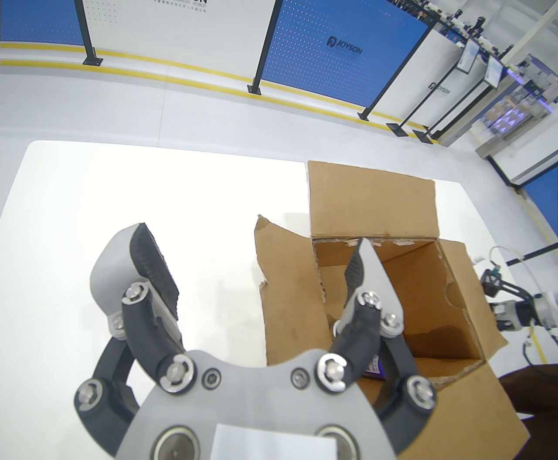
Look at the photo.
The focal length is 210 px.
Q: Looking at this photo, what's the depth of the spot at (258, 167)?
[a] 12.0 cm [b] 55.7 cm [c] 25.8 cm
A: b
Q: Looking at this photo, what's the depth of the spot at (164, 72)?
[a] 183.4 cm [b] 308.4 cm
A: a
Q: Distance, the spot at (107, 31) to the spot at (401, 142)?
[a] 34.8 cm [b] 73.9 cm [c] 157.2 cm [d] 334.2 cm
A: d
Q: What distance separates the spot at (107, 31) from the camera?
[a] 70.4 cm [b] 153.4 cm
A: b
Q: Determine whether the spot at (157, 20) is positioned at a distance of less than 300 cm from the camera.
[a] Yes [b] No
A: a
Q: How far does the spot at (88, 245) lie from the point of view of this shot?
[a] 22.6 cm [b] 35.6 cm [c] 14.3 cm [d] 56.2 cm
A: b
